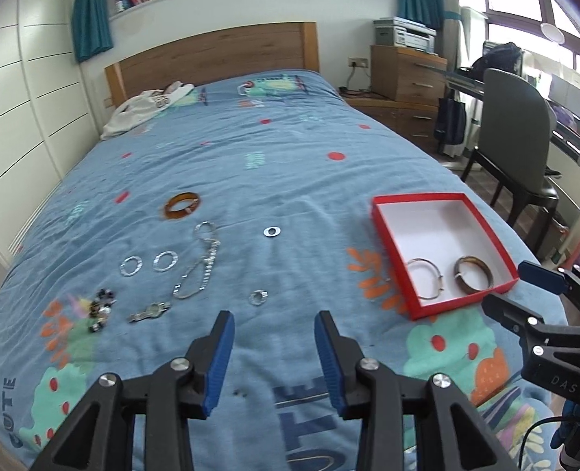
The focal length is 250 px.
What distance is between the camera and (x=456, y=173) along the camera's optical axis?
1567 mm

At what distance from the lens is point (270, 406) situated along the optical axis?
21.3 centimetres

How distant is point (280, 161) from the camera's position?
583 millimetres

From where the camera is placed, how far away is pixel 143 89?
4.491 ft

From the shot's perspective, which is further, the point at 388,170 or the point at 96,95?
the point at 96,95

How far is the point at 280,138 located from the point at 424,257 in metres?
0.53

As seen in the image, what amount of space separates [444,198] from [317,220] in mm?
249

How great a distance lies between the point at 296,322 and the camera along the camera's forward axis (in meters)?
0.28

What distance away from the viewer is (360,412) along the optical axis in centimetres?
6.3

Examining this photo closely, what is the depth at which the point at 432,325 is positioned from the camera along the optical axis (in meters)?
0.26

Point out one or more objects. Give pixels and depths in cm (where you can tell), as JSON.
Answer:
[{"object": "amber bangle", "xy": [182, 205]}, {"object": "small ring", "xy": [258, 297]}, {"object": "chain", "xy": [199, 270]}, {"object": "watch", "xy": [150, 311], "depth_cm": 29.9}, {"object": "bed", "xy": [278, 172], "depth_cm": 53.8}]

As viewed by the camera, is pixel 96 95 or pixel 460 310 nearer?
pixel 460 310

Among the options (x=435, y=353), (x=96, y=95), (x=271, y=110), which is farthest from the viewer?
(x=96, y=95)

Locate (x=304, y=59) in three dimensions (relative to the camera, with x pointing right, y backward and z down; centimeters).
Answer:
(12.1, -148.5, -128.3)

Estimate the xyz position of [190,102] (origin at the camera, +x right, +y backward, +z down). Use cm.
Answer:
(-54.8, -119.7, -76.6)

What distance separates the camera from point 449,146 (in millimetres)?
1641

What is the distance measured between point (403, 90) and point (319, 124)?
113.9cm

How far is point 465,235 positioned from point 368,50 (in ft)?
6.29
